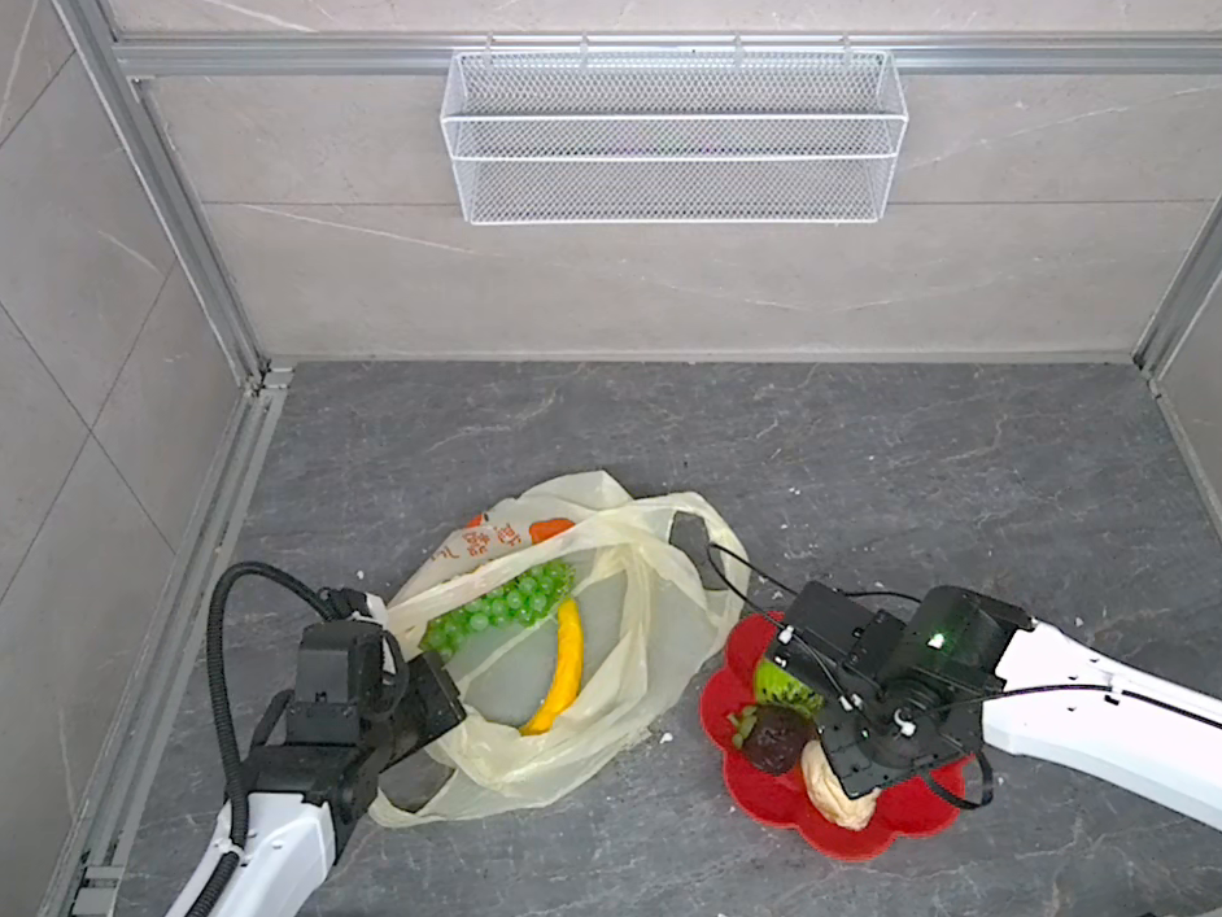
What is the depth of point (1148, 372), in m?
1.262
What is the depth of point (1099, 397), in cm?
119.9
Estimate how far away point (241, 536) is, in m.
1.063
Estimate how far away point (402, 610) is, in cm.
88.8
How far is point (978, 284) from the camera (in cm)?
118.0
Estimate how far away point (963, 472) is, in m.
1.118
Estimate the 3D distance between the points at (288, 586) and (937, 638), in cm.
49.2
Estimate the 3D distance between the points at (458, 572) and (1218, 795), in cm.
64.7
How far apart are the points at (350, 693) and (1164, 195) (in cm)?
100.6
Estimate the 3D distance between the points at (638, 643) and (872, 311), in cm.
54.9
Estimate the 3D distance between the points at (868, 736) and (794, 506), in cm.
45.7
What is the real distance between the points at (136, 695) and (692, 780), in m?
0.593
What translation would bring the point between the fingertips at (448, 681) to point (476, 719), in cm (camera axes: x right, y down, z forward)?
2.9, 3.2, -1.1
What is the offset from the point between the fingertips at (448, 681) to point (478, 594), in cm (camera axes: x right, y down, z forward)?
2.2, -7.6, 3.0
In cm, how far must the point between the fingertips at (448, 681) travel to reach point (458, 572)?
10.2
